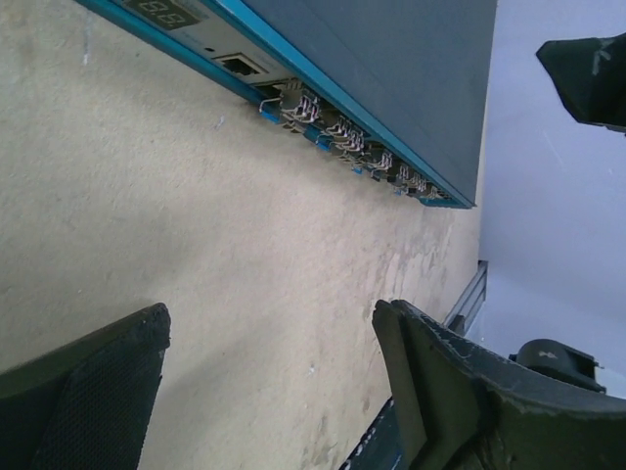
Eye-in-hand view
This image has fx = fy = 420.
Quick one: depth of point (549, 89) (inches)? about 24.7 inches
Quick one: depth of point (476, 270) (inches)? about 27.7 inches
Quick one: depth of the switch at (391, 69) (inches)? about 7.8 inches
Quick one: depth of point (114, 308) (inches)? about 5.2 inches
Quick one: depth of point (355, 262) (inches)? about 11.3 inches
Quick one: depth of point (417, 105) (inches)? about 9.2 inches
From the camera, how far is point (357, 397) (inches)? about 12.3 inches
